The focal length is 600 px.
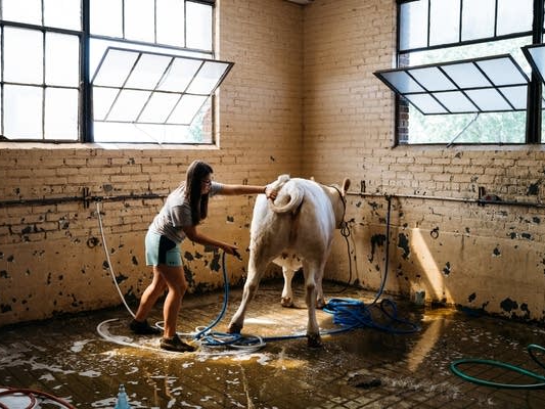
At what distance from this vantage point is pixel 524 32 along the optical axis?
646 centimetres

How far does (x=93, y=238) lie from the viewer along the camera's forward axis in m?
6.58

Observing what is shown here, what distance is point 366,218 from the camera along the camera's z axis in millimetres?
7958

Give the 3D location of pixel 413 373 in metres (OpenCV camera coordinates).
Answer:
(1.15, 1.38, 4.88)

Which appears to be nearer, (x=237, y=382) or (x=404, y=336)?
(x=237, y=382)

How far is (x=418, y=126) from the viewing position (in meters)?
7.66

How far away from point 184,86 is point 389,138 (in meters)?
2.69

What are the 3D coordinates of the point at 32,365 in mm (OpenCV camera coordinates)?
(-1993, 1336, 4902)

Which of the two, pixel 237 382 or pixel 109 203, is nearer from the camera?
pixel 237 382

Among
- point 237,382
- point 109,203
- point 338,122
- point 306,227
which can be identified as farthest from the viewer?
point 338,122

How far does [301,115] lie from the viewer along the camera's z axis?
887cm

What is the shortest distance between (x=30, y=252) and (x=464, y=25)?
544 cm

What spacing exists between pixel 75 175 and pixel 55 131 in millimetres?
523

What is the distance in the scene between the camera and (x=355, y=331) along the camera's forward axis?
238 inches

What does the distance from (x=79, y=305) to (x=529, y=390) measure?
4.51m

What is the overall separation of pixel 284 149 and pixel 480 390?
16.0 feet

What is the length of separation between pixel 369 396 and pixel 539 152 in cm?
344

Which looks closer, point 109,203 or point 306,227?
point 306,227

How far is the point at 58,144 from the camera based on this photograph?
252 inches

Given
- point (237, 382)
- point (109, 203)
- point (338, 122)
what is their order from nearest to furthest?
point (237, 382) < point (109, 203) < point (338, 122)

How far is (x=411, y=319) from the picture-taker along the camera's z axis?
6564mm

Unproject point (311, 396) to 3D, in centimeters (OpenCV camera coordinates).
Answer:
(28, 141, 437)

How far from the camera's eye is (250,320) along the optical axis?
20.9ft
